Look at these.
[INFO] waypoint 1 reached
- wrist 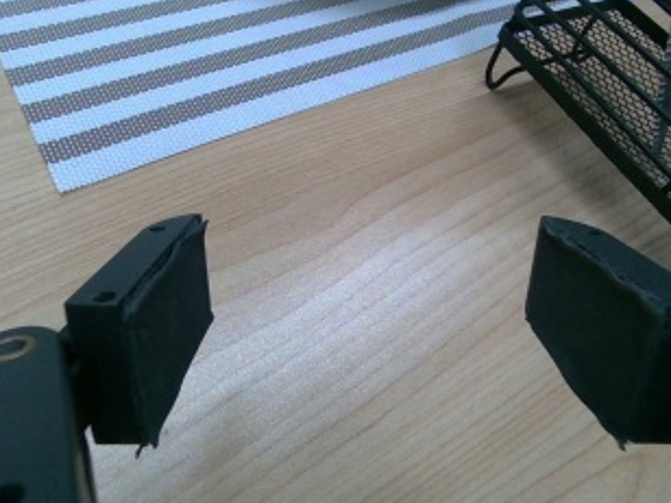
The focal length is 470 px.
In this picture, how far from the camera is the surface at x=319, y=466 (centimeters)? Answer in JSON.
{"result_cm": 13.7}

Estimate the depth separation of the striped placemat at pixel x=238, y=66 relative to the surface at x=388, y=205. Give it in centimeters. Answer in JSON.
{"result_cm": 2.8}

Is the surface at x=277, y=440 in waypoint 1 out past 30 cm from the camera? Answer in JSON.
{"result": false}

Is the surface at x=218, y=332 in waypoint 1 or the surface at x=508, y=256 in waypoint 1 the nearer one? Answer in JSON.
{"result": "surface at x=218, y=332 in waypoint 1"}

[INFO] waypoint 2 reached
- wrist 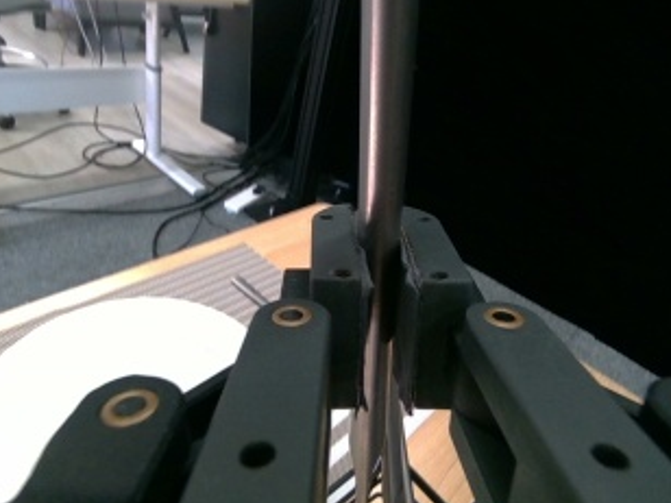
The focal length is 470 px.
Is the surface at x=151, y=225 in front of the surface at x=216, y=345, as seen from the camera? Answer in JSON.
{"result": false}

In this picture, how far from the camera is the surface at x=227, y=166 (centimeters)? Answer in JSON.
{"result_cm": 217.9}

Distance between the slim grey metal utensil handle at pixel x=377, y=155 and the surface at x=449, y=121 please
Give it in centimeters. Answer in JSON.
{"result_cm": 94.2}

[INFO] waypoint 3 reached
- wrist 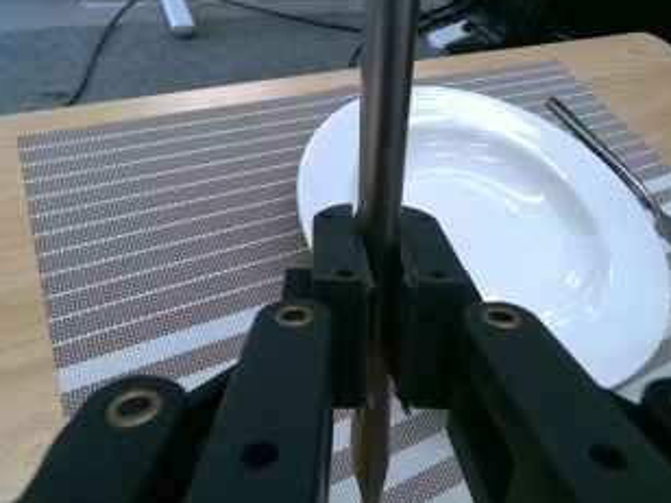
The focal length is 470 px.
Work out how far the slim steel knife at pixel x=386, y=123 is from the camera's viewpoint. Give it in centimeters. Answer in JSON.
{"result_cm": 8.2}

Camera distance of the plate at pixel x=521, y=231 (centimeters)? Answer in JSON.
{"result_cm": 29.1}

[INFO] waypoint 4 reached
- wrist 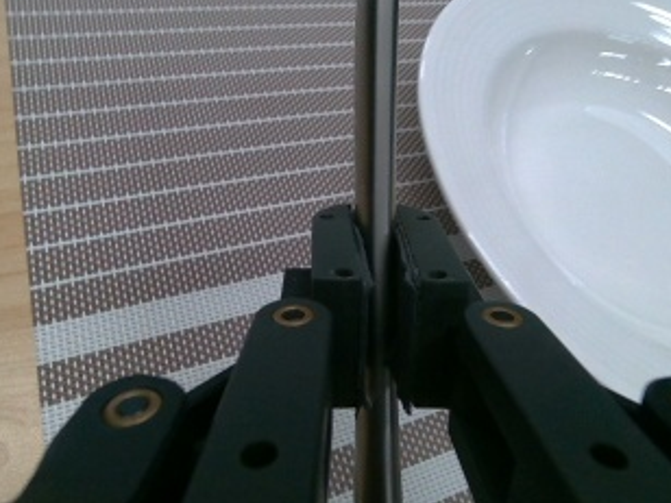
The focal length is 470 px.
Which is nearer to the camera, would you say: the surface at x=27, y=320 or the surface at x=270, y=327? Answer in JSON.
{"result": "surface at x=270, y=327"}

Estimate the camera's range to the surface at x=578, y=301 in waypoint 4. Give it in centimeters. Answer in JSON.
{"result_cm": 14.0}

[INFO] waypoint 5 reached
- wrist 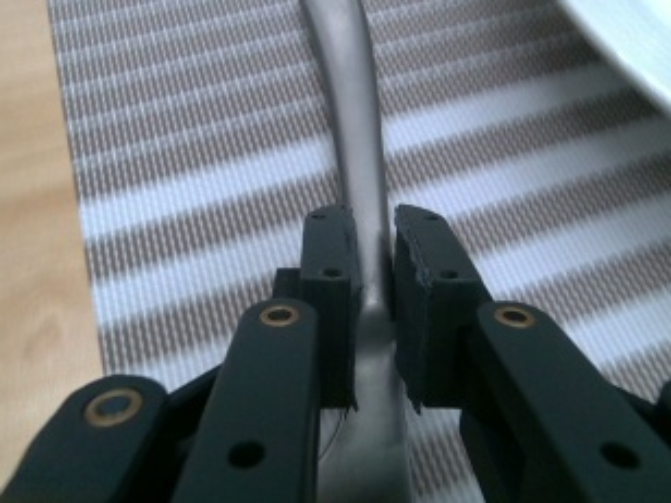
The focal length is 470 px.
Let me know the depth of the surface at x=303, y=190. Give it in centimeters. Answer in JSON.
{"result_cm": 12.2}

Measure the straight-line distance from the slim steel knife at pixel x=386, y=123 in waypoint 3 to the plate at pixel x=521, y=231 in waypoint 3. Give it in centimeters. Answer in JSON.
{"result_cm": 23.5}

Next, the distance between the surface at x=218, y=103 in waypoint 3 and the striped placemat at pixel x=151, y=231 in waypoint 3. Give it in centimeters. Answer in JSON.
{"result_cm": 11.5}

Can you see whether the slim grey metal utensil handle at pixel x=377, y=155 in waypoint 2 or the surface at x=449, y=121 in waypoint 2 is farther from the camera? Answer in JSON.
{"result": "surface at x=449, y=121 in waypoint 2"}

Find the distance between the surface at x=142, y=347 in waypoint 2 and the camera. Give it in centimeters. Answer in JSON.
{"result_cm": 40.0}

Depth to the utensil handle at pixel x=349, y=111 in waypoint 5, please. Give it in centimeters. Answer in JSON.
{"result_cm": 11.8}

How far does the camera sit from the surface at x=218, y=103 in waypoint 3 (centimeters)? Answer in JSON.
{"result_cm": 32.2}

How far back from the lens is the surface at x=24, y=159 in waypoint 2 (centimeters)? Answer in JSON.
{"result_cm": 188.5}

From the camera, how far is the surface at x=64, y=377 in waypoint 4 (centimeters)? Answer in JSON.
{"result_cm": 12.8}

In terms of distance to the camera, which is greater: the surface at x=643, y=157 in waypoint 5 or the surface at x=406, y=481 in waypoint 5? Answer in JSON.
{"result": "surface at x=643, y=157 in waypoint 5"}

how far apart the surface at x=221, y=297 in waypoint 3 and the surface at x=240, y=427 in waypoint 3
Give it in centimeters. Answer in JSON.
{"result_cm": 19.1}

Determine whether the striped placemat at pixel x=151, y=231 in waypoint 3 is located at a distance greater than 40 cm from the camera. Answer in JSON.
{"result": false}

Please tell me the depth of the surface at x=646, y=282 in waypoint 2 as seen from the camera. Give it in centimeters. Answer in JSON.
{"result_cm": 77.3}

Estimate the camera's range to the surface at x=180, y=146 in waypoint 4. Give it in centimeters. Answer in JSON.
{"result_cm": 16.9}

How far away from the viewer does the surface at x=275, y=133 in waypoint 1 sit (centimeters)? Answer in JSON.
{"result_cm": 19.8}

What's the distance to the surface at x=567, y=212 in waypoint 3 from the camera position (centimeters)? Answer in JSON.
{"result_cm": 29.4}

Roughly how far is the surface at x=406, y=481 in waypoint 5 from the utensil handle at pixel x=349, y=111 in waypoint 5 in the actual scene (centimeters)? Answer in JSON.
{"result_cm": 8.4}

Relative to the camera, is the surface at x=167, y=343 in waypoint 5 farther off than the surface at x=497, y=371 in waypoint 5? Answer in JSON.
{"result": true}

